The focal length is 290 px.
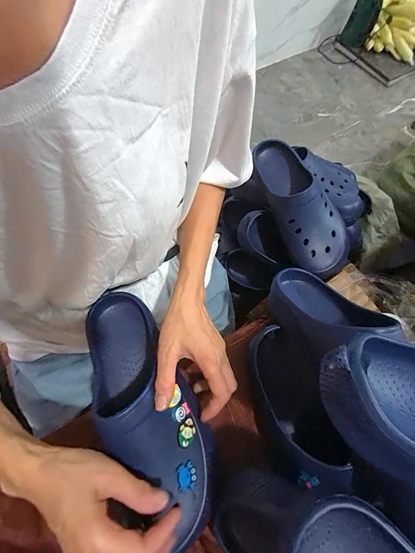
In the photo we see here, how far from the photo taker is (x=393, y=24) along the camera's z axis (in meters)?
1.887

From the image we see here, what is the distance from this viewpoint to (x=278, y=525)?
30.5 centimetres

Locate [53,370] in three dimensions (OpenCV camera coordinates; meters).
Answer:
(-0.245, 0.149, 0.484)

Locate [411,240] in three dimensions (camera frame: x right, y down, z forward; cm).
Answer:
(85.5, -15.3, 115.3)

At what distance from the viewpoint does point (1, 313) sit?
1.409ft

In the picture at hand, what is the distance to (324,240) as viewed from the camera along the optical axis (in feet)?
1.503

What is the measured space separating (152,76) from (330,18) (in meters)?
2.587

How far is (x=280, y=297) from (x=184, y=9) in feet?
1.007

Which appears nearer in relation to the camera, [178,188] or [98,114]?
[98,114]

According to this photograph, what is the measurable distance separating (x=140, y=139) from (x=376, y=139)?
1840mm

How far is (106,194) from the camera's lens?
219 millimetres

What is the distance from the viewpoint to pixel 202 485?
0.317 m

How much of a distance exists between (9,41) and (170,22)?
9.6 cm

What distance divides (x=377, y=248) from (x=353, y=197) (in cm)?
46.1

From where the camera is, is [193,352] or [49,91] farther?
[193,352]

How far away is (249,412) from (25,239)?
0.331 meters

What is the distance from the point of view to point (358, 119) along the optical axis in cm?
163.3

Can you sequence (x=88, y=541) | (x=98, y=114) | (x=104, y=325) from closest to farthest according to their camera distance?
(x=98, y=114)
(x=88, y=541)
(x=104, y=325)

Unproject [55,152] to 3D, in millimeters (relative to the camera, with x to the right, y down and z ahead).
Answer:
(-94, -78, 179)

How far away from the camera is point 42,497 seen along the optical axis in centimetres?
25.6

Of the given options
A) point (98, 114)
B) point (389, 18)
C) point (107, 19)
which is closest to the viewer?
point (107, 19)

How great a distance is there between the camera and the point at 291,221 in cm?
45.9

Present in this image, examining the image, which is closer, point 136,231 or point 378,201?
point 136,231
